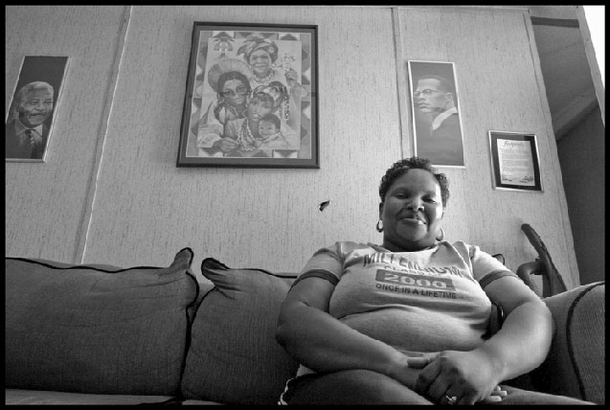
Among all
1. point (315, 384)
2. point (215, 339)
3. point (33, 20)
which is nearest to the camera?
point (315, 384)

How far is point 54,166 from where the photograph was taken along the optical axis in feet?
6.86

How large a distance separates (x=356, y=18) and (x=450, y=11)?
21.3 inches

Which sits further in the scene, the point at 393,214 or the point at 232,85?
the point at 232,85

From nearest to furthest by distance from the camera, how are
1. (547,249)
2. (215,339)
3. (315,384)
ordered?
(315,384) → (215,339) → (547,249)

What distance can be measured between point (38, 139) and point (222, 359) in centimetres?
162

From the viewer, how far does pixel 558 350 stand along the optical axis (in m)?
0.97

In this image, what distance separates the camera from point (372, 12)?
2.42 meters

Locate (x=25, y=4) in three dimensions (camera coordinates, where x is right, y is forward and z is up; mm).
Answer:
(-1510, 2344, 1083)

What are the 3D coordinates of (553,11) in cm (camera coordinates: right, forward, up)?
(143, 249, 111)

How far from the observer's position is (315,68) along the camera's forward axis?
2270 millimetres

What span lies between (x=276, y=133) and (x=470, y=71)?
1.11 meters

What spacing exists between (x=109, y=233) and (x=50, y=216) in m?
0.30

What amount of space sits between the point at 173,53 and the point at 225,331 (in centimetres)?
167

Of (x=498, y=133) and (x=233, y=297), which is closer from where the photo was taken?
(x=233, y=297)

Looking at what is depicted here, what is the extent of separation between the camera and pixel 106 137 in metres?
2.14

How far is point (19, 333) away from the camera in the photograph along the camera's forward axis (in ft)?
3.89

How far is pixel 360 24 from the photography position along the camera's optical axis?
240 cm

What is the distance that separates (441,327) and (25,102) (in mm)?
2296

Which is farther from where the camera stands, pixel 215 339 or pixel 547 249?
pixel 547 249

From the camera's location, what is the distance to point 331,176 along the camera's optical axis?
2078 mm

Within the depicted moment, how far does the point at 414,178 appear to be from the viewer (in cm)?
136

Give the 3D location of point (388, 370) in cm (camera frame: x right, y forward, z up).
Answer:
(16, 81, -31)
